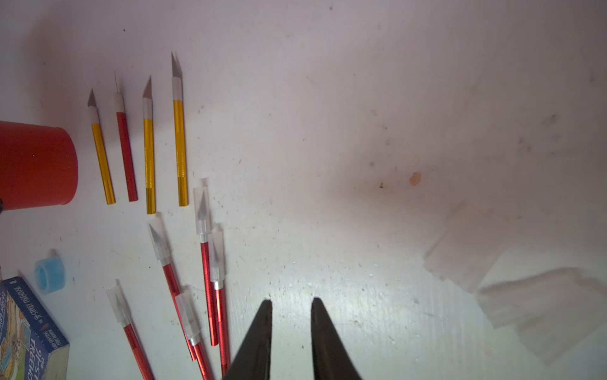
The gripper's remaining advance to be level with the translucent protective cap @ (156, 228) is 12.9 centimetres.
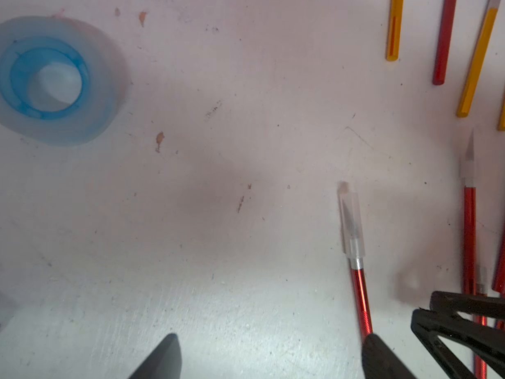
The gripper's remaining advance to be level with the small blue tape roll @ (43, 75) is 8.1 centimetres.
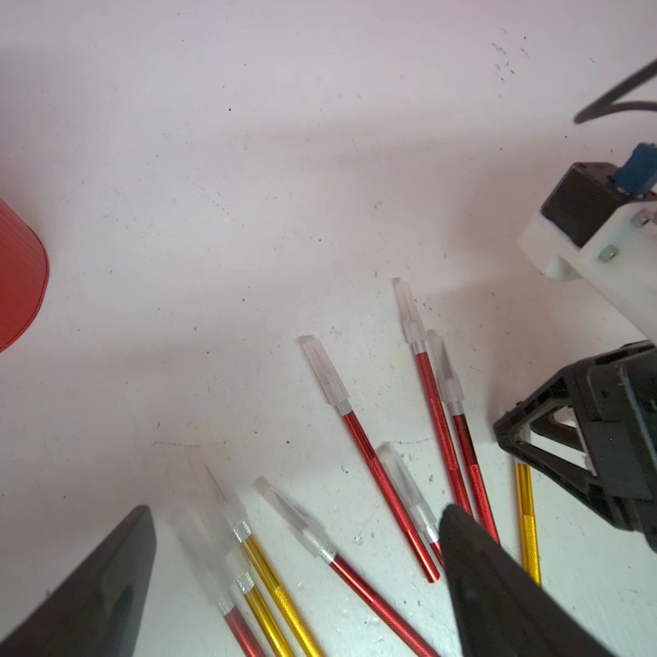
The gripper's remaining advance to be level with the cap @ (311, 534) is 6.7 centimetres.
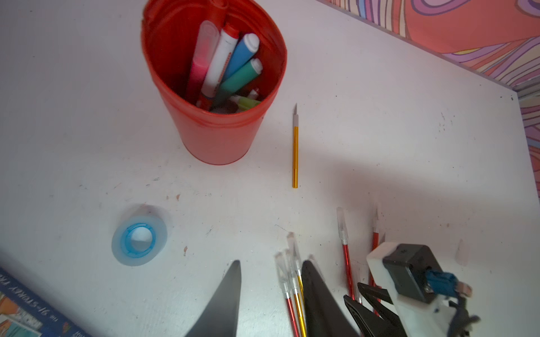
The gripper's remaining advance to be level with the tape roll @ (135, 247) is 9.4 centimetres.
